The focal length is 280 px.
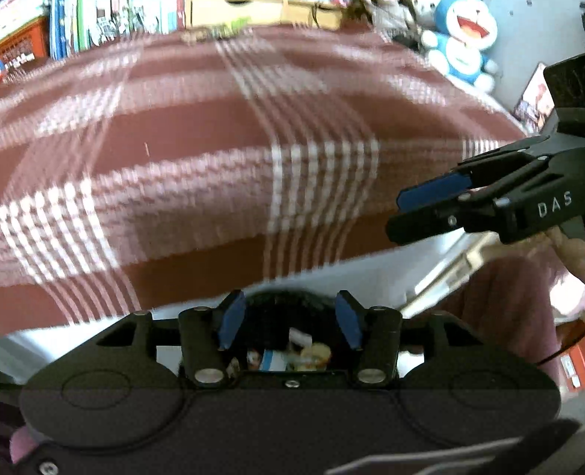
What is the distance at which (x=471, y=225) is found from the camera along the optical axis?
0.10 meters

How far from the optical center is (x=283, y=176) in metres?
0.19

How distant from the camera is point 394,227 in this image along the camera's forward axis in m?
0.14

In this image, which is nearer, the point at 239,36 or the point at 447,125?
the point at 447,125

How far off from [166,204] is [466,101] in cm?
44.0

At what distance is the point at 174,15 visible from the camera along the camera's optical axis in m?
0.45

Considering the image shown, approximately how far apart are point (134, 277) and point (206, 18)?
62.1cm

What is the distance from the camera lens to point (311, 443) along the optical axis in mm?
39

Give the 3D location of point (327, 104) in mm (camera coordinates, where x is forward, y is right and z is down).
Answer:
(225, 31, -119)

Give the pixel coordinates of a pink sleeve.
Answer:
(516,292)

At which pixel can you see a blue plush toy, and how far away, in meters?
(464, 44), 0.409 meters

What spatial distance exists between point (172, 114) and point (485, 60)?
2.249 feet

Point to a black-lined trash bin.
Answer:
(282, 303)

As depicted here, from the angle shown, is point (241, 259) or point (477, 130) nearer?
point (241, 259)

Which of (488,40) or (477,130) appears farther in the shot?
(488,40)

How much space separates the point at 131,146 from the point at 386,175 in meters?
0.20

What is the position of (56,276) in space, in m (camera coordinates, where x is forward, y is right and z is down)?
(0.161, -0.189, 0.033)

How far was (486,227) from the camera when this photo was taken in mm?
96

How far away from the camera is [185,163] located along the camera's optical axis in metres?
0.16

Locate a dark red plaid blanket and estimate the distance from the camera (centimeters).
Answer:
[219, 163], 16.6 centimeters

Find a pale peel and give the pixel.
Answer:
[316,353]

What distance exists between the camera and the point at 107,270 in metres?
0.18
